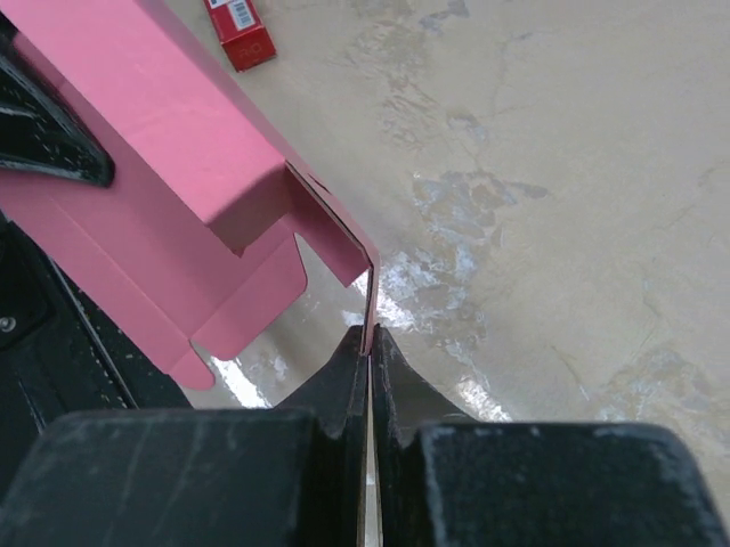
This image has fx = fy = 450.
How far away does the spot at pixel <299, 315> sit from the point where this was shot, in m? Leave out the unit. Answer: 0.370
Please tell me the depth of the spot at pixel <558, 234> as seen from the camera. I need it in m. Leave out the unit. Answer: 0.367
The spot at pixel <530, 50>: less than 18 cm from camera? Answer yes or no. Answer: No
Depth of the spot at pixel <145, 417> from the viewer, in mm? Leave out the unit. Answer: 34
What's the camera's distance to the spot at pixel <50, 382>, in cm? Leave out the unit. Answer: 37.0
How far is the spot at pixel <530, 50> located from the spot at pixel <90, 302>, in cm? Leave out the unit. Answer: 48.5
